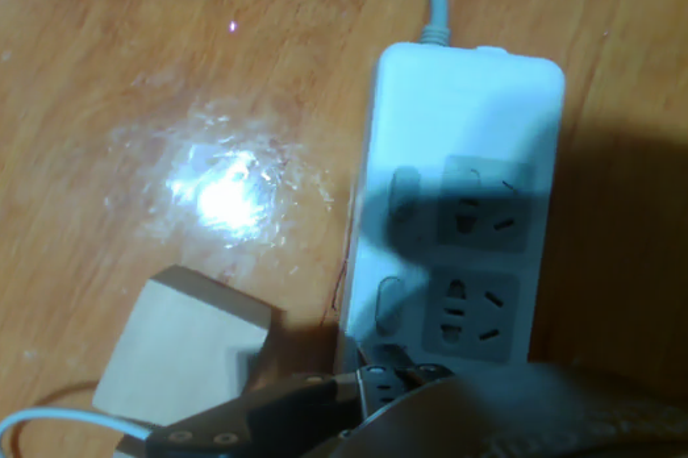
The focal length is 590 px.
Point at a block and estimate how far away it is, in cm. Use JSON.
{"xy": [190, 344], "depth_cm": 21.3}
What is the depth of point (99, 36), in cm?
26.1
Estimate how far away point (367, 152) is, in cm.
23.7
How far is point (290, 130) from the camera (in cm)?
26.0
